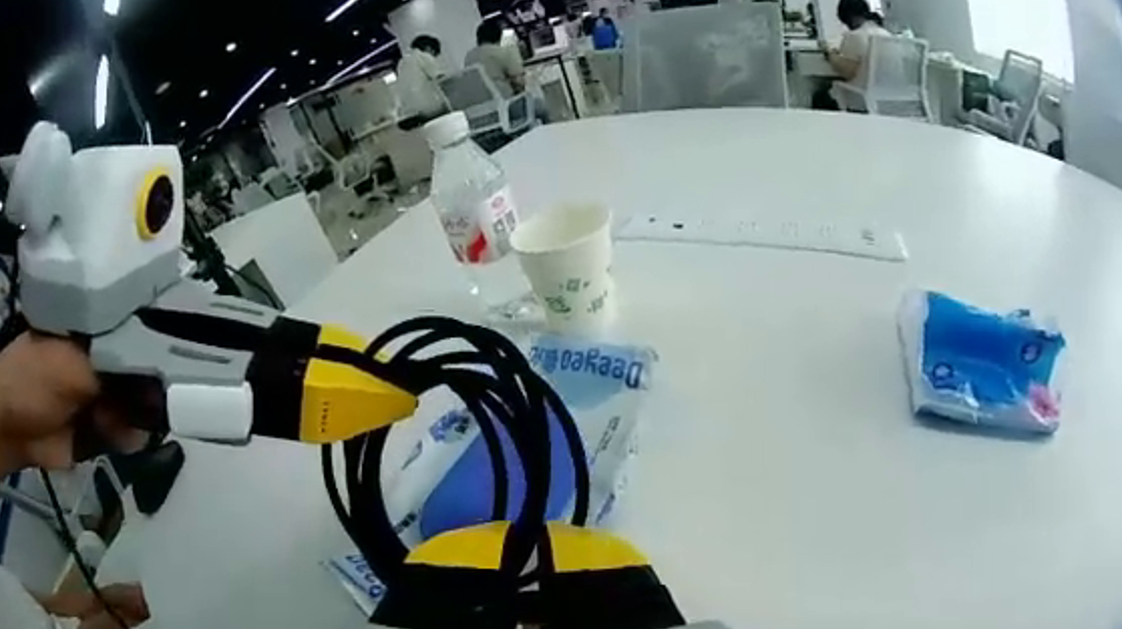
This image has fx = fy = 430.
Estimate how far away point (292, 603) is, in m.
0.212
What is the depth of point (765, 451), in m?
0.207
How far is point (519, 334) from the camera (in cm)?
36.0
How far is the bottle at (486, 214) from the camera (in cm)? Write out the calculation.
Actual size: about 5.9 cm
Edge pixels: (444, 232), (513, 203)
Size in pixels = sqrt((513 - 444)^2 + (232 - 203)^2) = 75 px
Depth = focal length * actual size / size in pixels = 430 * 5.9 / 75 = 33.8 cm
